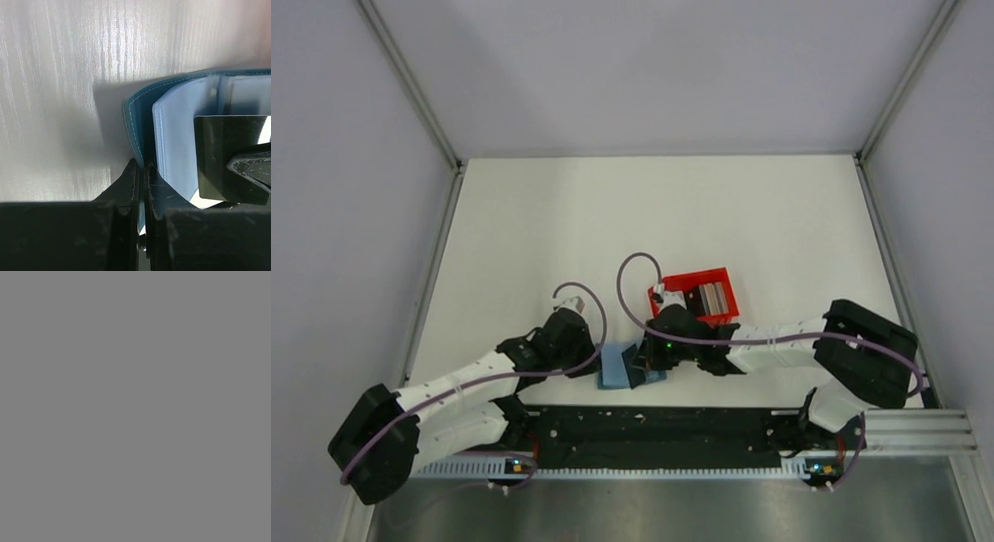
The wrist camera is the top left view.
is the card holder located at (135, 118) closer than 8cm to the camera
no
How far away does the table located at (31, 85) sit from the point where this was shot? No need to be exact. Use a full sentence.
The distance from the camera to the table located at (31, 85) is 10cm.
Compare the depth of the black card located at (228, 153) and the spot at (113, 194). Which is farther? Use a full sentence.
In terms of distance to the camera, between the black card located at (228, 153) and the spot at (113, 194) the larger belongs to the black card located at (228, 153).
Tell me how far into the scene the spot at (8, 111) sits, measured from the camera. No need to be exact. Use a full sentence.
The estimated depth of the spot at (8, 111) from the camera is 10cm.
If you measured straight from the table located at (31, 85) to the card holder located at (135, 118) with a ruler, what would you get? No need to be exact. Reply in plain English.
Straight-line distance, the table located at (31, 85) to the card holder located at (135, 118): 5cm.
